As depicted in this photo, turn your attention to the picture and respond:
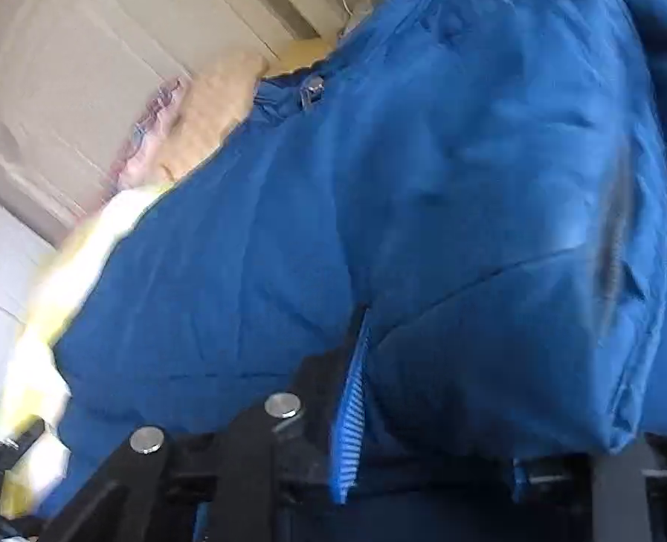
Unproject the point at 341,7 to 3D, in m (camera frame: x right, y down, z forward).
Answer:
(-0.004, -0.596, 0.934)

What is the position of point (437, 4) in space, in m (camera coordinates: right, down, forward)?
(0.058, -0.162, 0.241)

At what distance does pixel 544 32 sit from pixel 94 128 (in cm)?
154.5

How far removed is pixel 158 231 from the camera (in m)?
0.286

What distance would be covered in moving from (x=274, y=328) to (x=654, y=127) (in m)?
0.126

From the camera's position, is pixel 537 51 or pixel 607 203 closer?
pixel 607 203

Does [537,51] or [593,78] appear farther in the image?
[537,51]

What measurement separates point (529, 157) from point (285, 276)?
0.089m

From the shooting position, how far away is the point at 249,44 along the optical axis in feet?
3.391

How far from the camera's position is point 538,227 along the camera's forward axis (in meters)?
0.078

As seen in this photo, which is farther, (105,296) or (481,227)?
(105,296)

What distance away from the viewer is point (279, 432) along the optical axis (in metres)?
0.079

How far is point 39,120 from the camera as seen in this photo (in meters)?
1.333

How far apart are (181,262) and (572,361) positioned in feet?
0.643

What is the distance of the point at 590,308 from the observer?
0.067 m

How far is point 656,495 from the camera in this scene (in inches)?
2.35

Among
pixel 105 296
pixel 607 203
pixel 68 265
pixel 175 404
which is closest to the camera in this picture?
pixel 607 203

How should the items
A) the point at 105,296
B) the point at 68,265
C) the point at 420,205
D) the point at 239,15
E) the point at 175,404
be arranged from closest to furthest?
the point at 420,205, the point at 175,404, the point at 105,296, the point at 68,265, the point at 239,15

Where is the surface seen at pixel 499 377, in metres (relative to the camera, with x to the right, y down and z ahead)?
(0.029, 0.020, 0.077)

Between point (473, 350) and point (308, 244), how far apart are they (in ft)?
0.264

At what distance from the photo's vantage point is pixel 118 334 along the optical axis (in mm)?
252

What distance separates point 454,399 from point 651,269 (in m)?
0.047

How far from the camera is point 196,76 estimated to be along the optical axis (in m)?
1.106
